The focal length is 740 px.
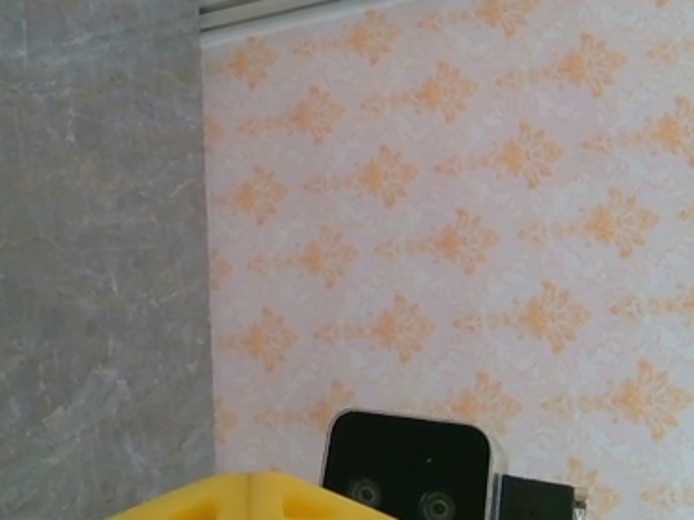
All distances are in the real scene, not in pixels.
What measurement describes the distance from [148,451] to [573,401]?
339mm

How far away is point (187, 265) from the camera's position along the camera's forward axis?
598mm

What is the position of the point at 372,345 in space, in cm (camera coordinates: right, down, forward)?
(2.0, 7.5, 66.1)

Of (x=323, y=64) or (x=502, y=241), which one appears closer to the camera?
(x=502, y=241)

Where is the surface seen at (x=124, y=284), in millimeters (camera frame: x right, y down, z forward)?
(-153, 17, 489)

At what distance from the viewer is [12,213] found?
1.225 feet

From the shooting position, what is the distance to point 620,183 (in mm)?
646

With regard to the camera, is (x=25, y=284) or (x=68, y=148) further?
(x=68, y=148)

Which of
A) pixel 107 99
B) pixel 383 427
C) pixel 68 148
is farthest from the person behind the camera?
pixel 107 99

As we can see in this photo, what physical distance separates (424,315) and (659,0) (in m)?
0.338

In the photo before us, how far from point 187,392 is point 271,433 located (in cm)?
11.7

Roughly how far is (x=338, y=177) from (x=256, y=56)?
0.530 feet

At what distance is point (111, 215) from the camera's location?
1.577ft

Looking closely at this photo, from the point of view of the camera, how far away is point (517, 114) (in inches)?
26.51

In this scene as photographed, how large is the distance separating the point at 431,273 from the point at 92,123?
327 mm

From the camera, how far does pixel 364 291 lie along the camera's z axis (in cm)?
67.2

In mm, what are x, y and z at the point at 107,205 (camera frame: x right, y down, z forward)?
(-161, -36, 476)

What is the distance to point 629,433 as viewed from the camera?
1.990 ft

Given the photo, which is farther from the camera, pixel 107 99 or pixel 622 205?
pixel 622 205

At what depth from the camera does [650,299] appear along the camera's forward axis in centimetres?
62.3

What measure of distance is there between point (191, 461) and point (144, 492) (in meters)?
0.081

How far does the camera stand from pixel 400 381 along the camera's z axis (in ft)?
2.133

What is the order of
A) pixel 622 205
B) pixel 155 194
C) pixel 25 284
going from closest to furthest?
1. pixel 25 284
2. pixel 155 194
3. pixel 622 205
